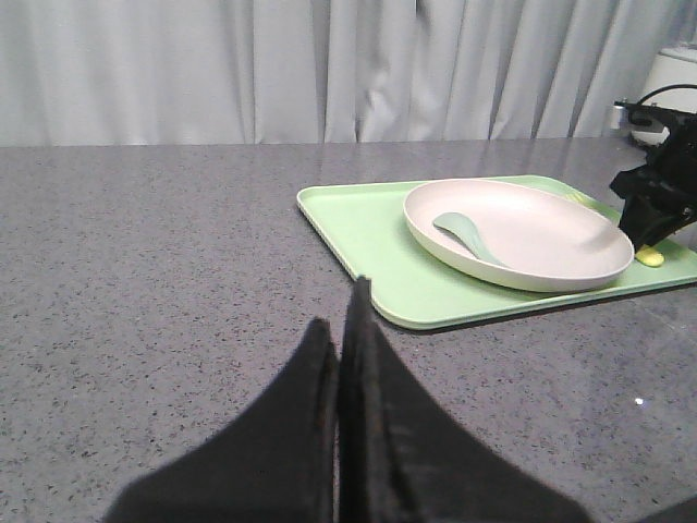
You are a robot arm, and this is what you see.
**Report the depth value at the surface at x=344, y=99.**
About 81.2 centimetres.

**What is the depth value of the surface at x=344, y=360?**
About 11.5 centimetres.

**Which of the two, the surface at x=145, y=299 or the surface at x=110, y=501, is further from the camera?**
The surface at x=145, y=299.

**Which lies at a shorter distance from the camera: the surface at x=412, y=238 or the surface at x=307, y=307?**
The surface at x=307, y=307.

